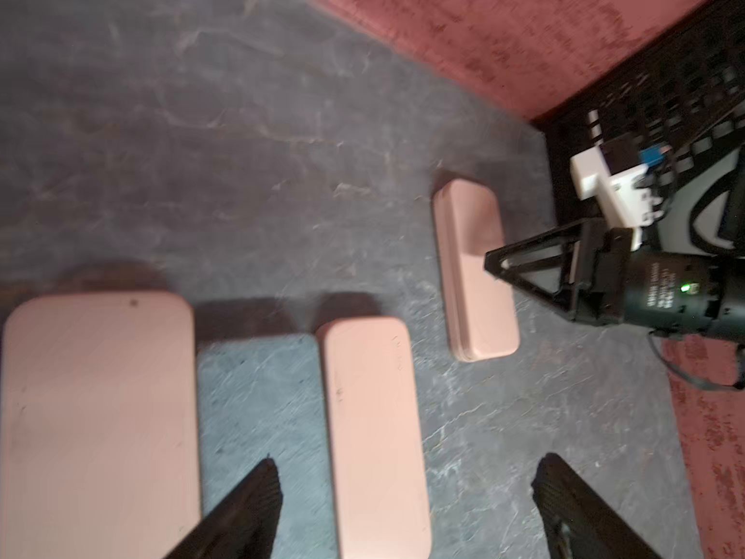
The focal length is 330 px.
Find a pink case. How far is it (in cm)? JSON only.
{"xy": [466, 212], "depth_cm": 32.7}
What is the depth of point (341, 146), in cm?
28.8
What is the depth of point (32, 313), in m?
0.143
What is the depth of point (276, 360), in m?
0.191
